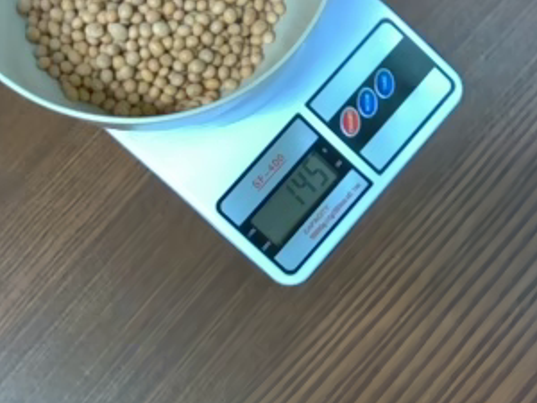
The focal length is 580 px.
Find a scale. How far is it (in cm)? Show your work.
Location: (283, 172)
Endpoints: (200, 212), (385, 6)
Size in the image = sqrt((385 - 200)^2 + (212 - 6)^2) = 277 px
Actual size: about 15.1 cm
Depth = focal length * actual size / size in the image = 580 * 15.1 / 277 = 31.6 cm
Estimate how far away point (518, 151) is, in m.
0.327
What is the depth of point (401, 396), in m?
0.313
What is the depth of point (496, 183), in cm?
32.5
